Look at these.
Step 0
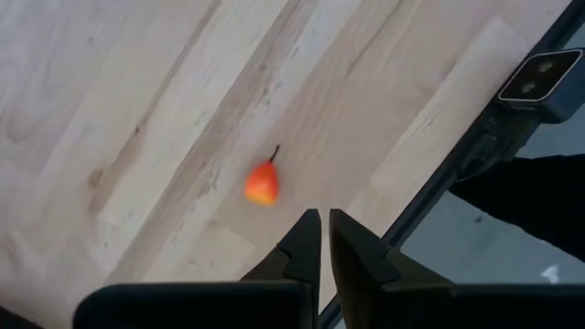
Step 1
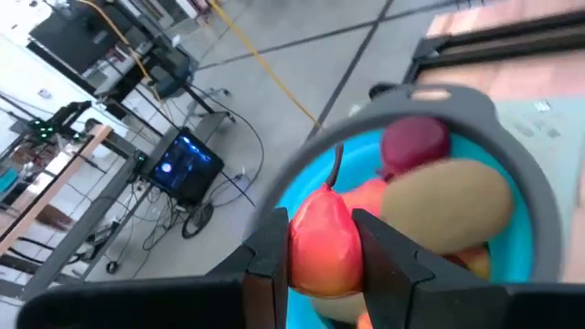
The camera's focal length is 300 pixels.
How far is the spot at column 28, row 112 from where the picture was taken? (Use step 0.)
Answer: Approximately 24.0 cm.
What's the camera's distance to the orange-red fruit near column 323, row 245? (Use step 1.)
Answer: Estimated at 8.8 cm.
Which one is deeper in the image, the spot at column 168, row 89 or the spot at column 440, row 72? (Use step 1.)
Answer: Farther: the spot at column 168, row 89
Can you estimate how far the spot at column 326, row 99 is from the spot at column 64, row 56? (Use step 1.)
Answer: It's about 215.6 cm.
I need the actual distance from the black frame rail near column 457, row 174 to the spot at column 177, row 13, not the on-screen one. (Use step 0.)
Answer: Straight line: 27.0 cm.
